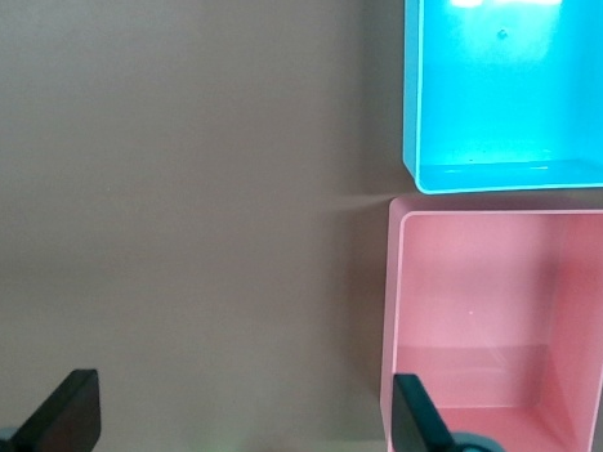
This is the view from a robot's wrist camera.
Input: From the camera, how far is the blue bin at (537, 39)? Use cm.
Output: 57.0
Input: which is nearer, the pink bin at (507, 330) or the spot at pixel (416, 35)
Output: spot at pixel (416, 35)
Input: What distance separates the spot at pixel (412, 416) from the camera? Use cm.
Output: 12.6
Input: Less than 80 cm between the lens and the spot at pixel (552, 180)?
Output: Yes.
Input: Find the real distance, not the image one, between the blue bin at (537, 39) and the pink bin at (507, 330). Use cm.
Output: 36.7
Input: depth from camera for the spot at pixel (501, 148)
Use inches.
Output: 23.9
